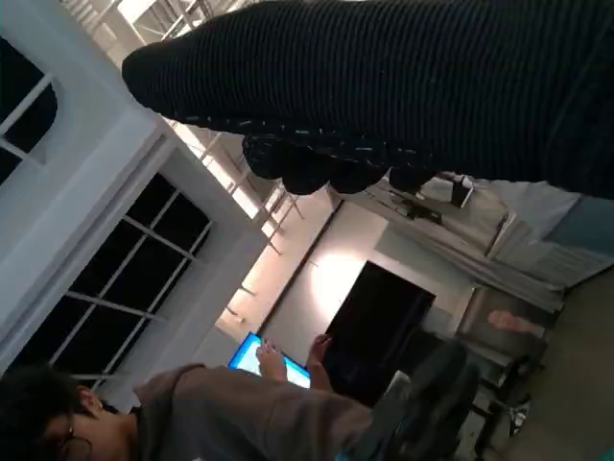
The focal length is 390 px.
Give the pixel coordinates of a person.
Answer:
(222, 414)

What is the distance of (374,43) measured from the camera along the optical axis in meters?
0.060

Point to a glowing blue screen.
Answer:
(247, 354)

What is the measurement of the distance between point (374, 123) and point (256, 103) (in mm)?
22

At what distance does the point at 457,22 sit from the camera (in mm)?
56

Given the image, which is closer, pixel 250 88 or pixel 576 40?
pixel 576 40

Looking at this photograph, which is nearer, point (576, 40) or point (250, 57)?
point (576, 40)

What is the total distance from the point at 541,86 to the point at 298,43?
0.122ft

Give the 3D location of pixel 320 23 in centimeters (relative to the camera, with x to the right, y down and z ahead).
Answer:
(0.2, -3.4, 6.3)

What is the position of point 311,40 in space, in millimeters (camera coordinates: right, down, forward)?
(1, -31, 63)

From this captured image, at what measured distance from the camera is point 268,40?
0.067m

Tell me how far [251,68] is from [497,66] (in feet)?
0.131

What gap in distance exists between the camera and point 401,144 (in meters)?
0.064

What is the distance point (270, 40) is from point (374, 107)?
0.022m

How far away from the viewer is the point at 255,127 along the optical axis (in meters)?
0.075

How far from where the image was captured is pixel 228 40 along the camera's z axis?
0.071 metres

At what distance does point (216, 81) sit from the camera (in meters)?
0.073

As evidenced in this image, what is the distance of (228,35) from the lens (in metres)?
0.071
